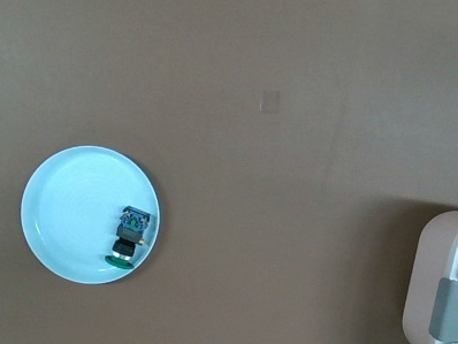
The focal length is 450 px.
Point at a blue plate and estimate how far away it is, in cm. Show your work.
Location: (77, 195)
Opposite edges: (21, 215), (158, 215)
Apparent span = 158 - 21 = 137 px
True span: about 18.3 cm
Depth = focal length * true span / apparent span = 450 * 18.3 / 137 = 60.1 cm
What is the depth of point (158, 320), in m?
0.621
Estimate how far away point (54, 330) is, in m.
0.627
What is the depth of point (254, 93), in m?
0.583
